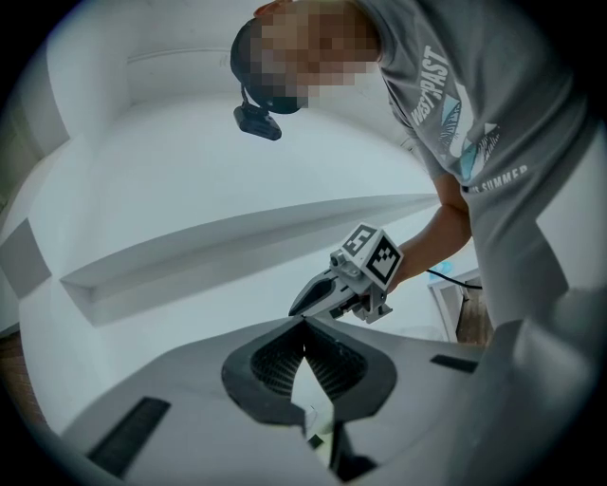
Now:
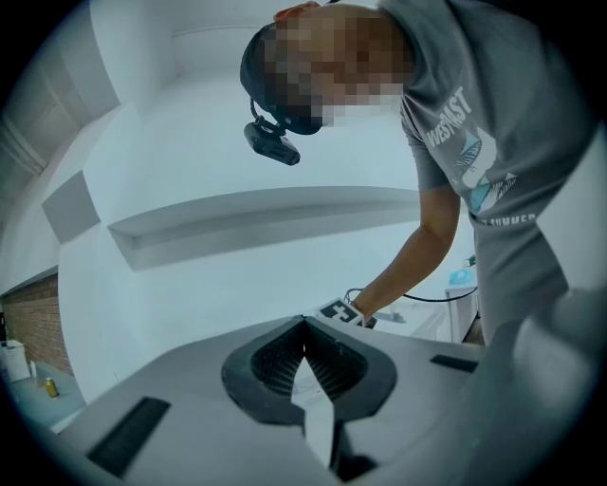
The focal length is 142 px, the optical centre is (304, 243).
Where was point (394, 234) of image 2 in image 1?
hidden
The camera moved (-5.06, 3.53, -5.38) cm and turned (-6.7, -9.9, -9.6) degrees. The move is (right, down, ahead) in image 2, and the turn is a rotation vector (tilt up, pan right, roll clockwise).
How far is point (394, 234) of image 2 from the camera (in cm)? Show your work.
Same point in image 1: hidden, so can't triangulate
Depth ≈ 79.5 cm
